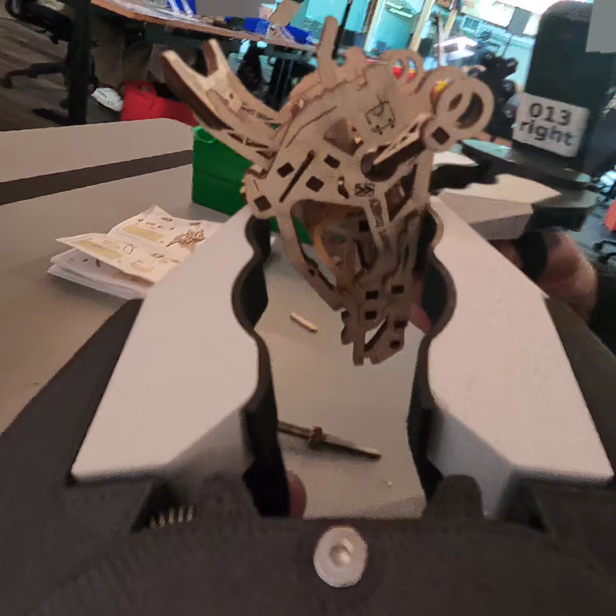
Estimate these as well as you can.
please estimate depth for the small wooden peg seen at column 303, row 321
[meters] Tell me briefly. The small wooden peg seen at column 303, row 321 lies at roughly 0.459m from the camera.
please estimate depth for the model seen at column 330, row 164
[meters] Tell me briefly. The model seen at column 330, row 164 lies at roughly 0.106m from the camera.
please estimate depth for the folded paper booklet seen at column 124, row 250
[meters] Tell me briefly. The folded paper booklet seen at column 124, row 250 lies at roughly 0.455m from the camera.
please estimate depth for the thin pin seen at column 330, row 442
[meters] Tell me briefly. The thin pin seen at column 330, row 442 lies at roughly 0.347m from the camera.
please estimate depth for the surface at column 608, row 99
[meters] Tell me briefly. The surface at column 608, row 99 lies at roughly 0.212m from the camera.
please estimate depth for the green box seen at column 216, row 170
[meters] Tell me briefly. The green box seen at column 216, row 170 lies at roughly 0.582m from the camera.
